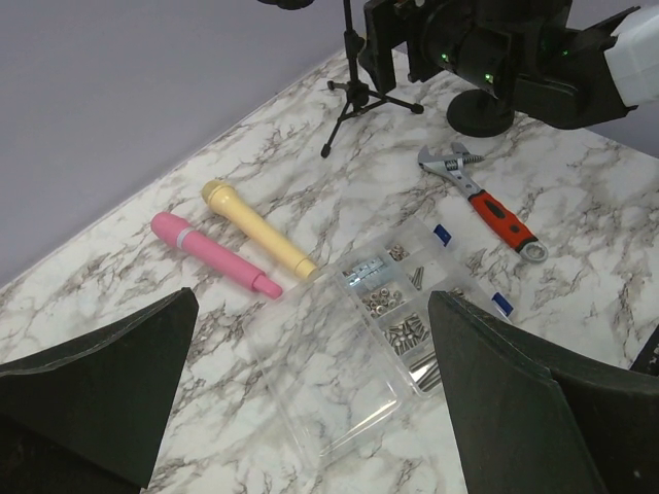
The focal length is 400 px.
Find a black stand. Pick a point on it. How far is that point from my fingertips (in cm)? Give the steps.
Where the fingertips would meet: pixel (314, 302), depth ≈ 14.9 cm
Black stand: pixel (475, 113), depth ≈ 67.2 cm
Ahead = object depth - fingertip depth = 67.2 - 14.9 = 52.3 cm
Right of the fingertips ≈ 24.6 cm
Down from the fingertips ≈ -25.0 cm
Straight-line distance = √(ahead² + right² + down²) = √(52.3² + 24.6² + (-25.0)²) = 63.0 cm
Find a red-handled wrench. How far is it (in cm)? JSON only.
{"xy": [449, 167], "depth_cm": 61.8}
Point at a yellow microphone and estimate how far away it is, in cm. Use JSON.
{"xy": [220, 196], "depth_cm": 60.2}
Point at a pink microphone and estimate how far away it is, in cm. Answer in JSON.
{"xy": [170, 228], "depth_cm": 58.3}
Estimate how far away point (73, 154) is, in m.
0.592
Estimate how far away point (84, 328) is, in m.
0.557
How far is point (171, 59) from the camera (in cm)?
61.8
